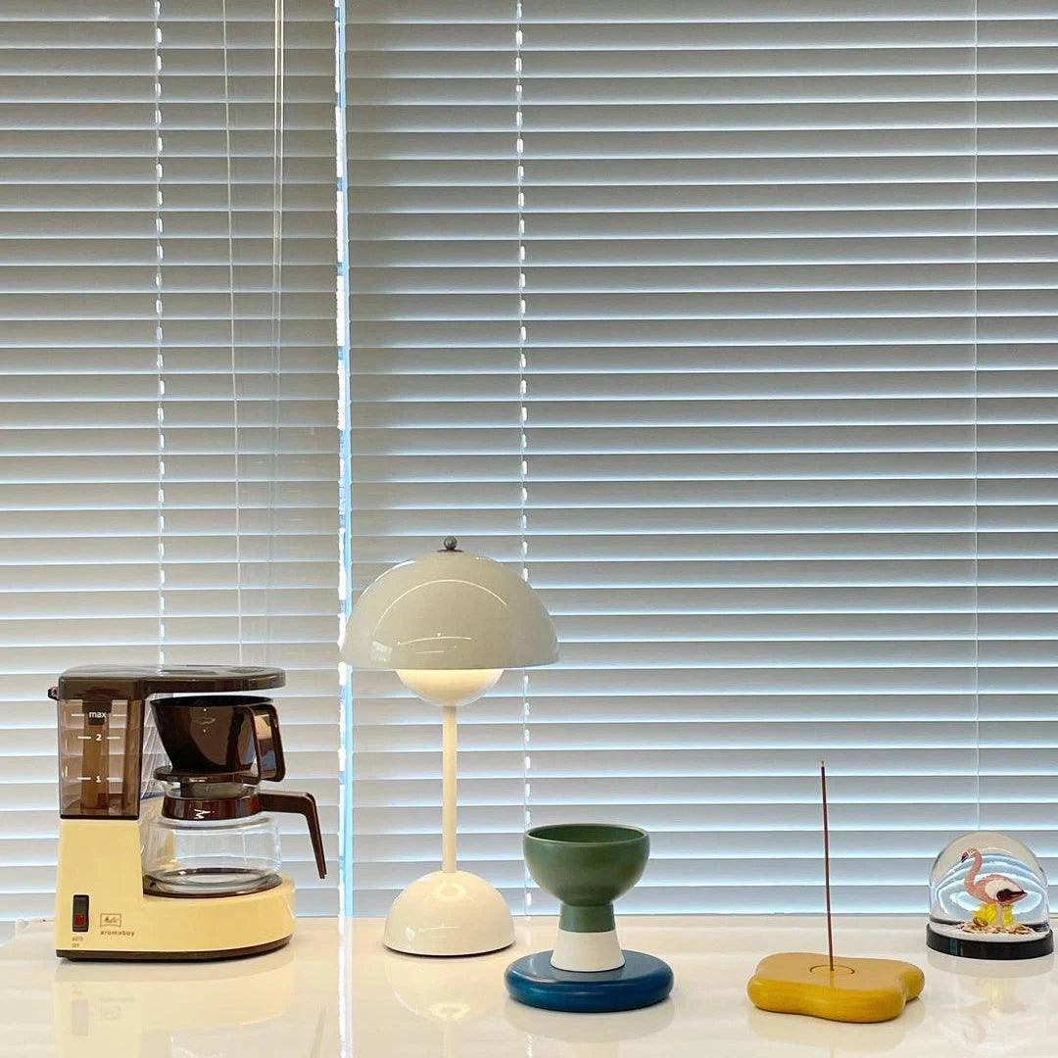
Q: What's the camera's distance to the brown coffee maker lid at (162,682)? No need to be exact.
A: 138 centimeters
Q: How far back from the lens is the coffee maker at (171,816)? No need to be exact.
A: 141 centimeters
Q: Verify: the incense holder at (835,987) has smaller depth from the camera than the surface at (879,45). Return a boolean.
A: true
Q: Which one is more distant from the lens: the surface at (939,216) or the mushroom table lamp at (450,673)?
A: the surface at (939,216)
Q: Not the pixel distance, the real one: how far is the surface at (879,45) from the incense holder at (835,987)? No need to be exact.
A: 86 centimeters
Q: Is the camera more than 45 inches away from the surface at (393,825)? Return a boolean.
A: true
